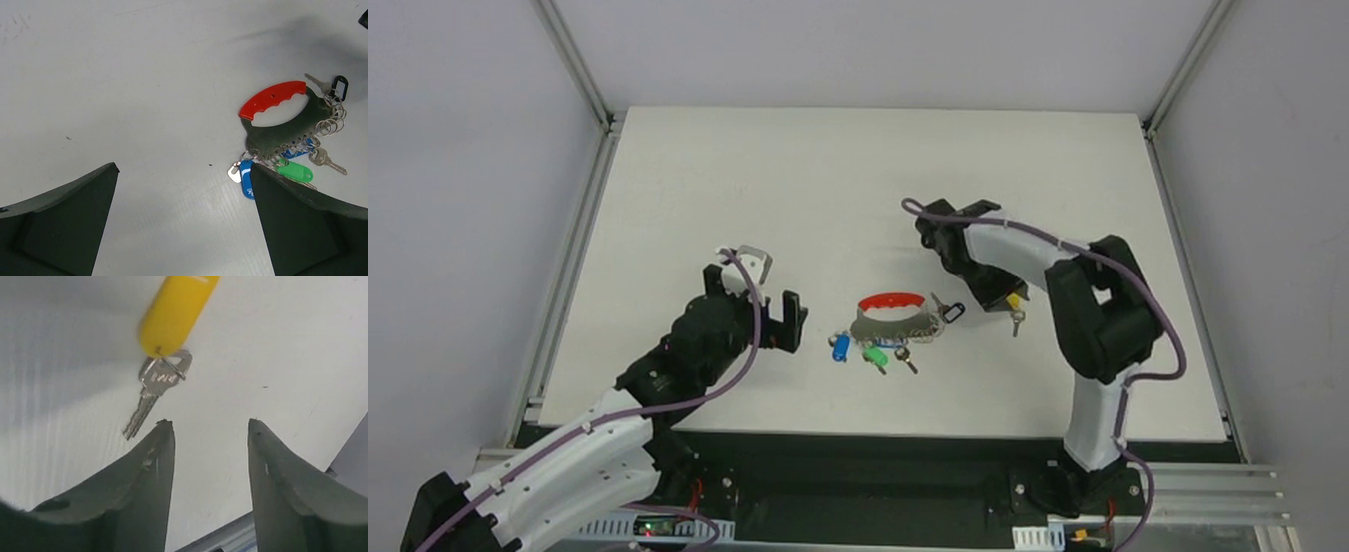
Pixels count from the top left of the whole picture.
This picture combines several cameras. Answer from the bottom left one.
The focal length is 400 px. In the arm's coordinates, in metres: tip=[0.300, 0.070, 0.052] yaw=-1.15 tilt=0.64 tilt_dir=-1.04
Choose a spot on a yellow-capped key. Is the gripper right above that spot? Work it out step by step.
Yellow-capped key: pixel (177, 314)
Spot straight below the gripper: (154, 365)
Error right in the picture ~ 0.013 m
Error up in the picture ~ 0.024 m
Picture right, in the arm's axes = (cos(yaw), sin(yaw)) = (cos(-1.15), sin(-1.15)) = (0.408, -0.913)
Picture up, in the arm's axes = (-sin(yaw), cos(yaw)) = (0.913, 0.408)
Move = error right * picture right + error up * picture up = 0.013 * (0.408, -0.913) + 0.024 * (0.913, 0.408) = (0.027, -0.002) m
Goal = tip + move = (0.300, 0.070) + (0.027, -0.002) = (0.327, 0.068) m
Length of the move = sqrt(0.027**2 + (-0.002)**2) = 0.027 m
Lined up (within 0.02 m)? 0.027 >= 0.02, so no
